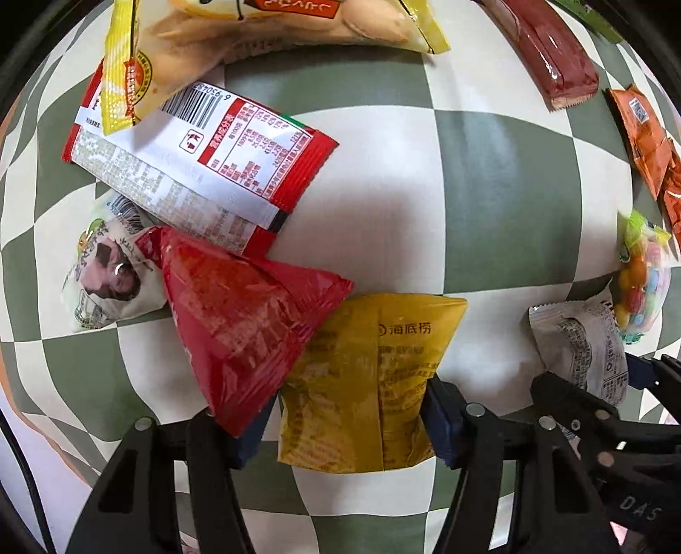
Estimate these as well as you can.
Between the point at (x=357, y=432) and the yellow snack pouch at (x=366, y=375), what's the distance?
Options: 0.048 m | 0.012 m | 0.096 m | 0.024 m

0.024 m

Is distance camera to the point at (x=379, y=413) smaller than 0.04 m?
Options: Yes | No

No

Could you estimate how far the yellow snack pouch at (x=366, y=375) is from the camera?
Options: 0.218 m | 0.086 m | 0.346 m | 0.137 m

0.086 m

